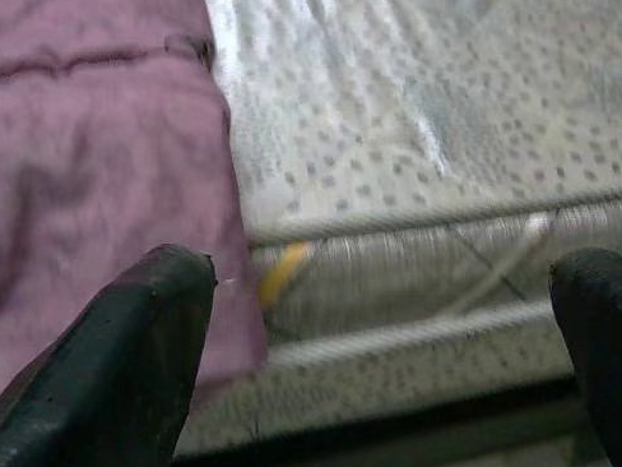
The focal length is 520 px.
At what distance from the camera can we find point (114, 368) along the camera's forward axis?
0.06 meters

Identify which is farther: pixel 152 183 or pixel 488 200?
pixel 488 200

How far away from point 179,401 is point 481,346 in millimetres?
297

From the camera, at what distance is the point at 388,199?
0.978ft

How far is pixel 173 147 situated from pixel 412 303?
15.7cm

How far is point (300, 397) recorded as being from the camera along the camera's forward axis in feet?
1.14

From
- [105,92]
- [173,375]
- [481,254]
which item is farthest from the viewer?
[481,254]

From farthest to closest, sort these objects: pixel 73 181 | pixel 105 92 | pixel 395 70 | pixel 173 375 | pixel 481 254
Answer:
pixel 395 70 → pixel 481 254 → pixel 105 92 → pixel 73 181 → pixel 173 375

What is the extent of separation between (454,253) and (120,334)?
0.822 feet

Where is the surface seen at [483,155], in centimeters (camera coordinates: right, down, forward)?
(11.2, -5.0, 32.9)

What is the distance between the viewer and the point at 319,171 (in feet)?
1.01

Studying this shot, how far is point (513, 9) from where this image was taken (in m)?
0.47

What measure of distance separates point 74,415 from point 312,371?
267mm

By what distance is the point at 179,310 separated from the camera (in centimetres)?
8.2

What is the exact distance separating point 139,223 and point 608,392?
193 mm

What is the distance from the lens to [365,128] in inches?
13.28

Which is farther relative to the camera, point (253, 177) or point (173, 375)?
point (253, 177)

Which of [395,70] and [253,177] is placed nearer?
[253,177]

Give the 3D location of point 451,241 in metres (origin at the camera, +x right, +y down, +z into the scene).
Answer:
(0.080, 0.005, 0.292)

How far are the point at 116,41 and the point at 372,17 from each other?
21.3 centimetres

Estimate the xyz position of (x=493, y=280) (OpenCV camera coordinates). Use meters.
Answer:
(0.110, 0.028, 0.305)

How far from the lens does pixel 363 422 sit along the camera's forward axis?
1.388 feet

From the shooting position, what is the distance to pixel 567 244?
30.8 centimetres
